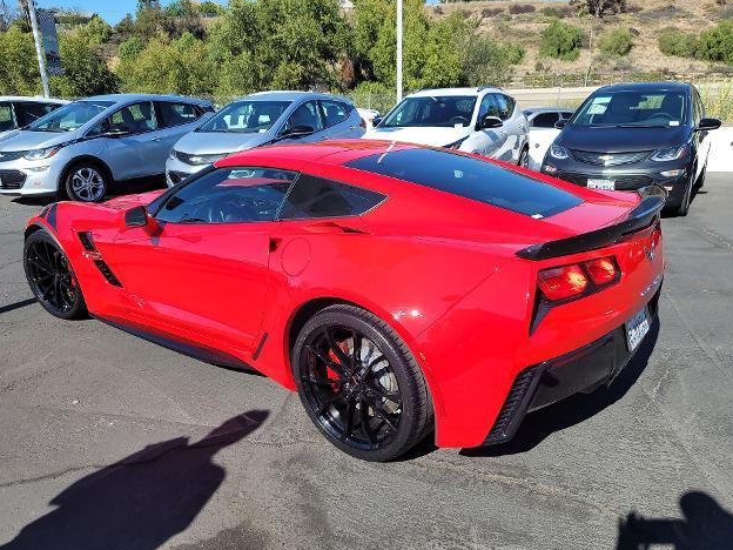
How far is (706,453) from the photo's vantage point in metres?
2.88

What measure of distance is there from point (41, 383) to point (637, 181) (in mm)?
6732

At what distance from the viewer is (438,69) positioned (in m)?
37.1

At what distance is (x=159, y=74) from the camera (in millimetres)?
35745

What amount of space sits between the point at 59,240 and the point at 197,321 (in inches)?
58.9

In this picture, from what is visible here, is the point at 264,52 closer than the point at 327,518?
No

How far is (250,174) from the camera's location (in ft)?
11.6

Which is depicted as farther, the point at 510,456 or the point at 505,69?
the point at 505,69

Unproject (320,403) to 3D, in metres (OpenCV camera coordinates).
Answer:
(-0.23, 0.63, 3.05)

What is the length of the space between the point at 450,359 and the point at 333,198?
104 centimetres

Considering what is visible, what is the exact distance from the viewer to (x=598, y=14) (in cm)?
7061

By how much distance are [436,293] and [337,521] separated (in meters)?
1.01

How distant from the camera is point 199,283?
345 cm

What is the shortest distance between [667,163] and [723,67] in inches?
2165

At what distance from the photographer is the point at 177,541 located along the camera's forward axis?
2.41 meters

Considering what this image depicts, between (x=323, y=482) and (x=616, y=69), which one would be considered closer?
(x=323, y=482)

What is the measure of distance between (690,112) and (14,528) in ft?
29.0

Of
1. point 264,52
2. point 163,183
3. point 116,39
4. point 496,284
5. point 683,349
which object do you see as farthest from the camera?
point 116,39

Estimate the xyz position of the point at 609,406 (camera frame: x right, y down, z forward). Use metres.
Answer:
(1.32, 0.71, 3.35)

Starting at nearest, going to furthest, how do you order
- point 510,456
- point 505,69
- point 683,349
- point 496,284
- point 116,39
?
point 496,284 < point 510,456 < point 683,349 < point 505,69 < point 116,39

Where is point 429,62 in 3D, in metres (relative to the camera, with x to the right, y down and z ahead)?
(3.74, -12.60, 36.68)

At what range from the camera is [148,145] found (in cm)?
1030

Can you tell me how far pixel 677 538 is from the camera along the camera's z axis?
7.72 feet
